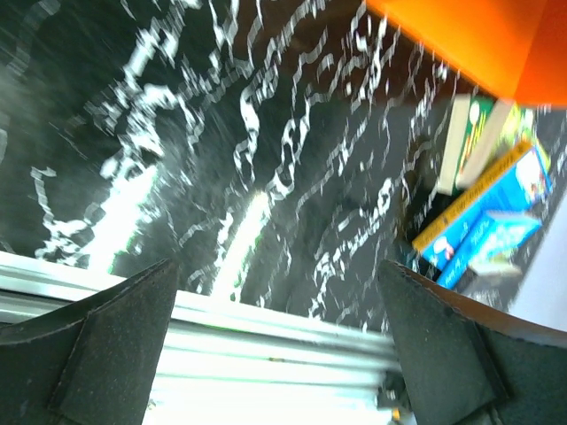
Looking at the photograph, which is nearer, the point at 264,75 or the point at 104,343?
the point at 104,343

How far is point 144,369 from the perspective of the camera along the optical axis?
11.2 cm

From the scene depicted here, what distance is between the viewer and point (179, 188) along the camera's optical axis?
0.984ft

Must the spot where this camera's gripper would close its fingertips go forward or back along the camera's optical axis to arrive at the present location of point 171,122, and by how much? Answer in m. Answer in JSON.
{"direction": "forward", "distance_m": 0.133}

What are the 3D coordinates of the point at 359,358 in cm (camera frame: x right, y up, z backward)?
(11.1, -21.3, -51.3)

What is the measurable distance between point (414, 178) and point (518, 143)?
0.134m

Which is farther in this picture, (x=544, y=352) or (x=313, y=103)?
(x=313, y=103)

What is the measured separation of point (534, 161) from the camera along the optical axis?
1.482 feet

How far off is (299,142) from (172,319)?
0.215m

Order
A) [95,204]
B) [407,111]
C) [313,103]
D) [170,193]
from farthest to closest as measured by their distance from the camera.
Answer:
[407,111] → [313,103] → [170,193] → [95,204]

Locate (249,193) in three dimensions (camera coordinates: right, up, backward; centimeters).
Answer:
(-3.5, 2.2, -33.8)

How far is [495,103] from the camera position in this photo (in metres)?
0.485

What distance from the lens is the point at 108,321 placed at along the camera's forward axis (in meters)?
0.088

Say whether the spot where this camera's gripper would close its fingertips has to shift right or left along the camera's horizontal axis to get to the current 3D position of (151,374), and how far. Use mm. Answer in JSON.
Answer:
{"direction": "left", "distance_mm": 44}

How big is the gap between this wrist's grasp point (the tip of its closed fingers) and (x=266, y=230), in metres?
0.212

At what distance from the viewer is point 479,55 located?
466 mm

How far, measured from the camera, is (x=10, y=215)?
240 millimetres

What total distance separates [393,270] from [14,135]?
0.255m

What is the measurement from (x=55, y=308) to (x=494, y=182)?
502 mm

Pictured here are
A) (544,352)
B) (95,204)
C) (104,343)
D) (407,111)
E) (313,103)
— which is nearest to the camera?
(544,352)

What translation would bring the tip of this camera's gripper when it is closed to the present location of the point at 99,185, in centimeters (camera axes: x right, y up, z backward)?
(-14.1, 4.3, -11.6)

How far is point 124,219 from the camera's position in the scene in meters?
0.282

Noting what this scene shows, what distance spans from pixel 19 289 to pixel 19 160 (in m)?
0.097

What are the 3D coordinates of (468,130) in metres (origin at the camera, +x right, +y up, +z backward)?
(0.252, 0.117, -0.470)

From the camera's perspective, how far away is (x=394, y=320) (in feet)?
0.424

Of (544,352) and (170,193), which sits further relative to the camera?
(170,193)
